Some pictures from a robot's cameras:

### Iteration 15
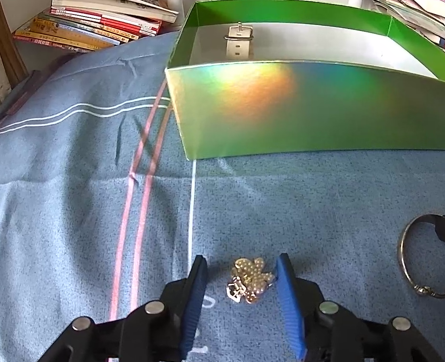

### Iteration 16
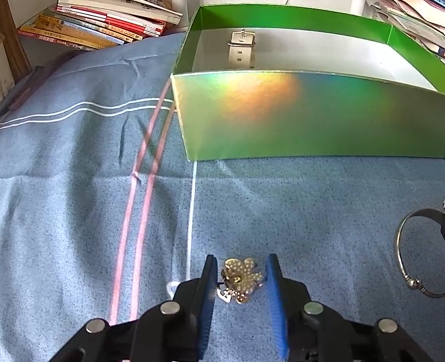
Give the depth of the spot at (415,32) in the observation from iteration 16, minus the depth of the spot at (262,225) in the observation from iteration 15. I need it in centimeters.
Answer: 7.8 centimetres
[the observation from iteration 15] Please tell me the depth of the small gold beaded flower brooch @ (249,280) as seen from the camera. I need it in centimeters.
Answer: 11.6 centimetres
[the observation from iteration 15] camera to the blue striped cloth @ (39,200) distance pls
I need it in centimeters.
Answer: 17.0 centimetres
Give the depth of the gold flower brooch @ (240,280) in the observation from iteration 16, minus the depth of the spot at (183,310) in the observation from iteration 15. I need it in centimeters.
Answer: 4.6 centimetres
